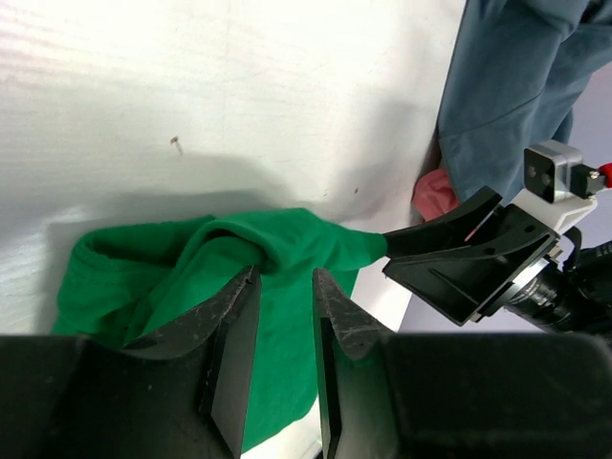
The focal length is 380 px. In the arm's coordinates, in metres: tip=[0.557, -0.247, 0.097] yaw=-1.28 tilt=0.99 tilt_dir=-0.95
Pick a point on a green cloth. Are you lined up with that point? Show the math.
Green cloth: at (137, 276)
Going straight down, the gripper lands at: (200, 234)
Offset right in the image ≈ -0.032 m
Offset up in the image ≈ -0.006 m
Image right, in the arm's axes = (cos(yaw), sin(yaw)) = (cos(-1.28), sin(-1.28)) = (0.287, -0.958)
Image up, in the arm's axes = (-sin(yaw), cos(yaw)) = (0.958, 0.287)
Move = offset right × image right + offset up × image up = -0.032 × (0.287, -0.958) + (-0.006) × (0.958, 0.287) = (-0.015, 0.029) m
Target = tip + move = (0.557, -0.247) + (-0.015, 0.029) = (0.542, -0.218) m
Length of the move = √((-0.015)² + 0.029²) = 0.033 m
Lined up (within 0.02 m)? 0.033 ≥ 0.02, so no
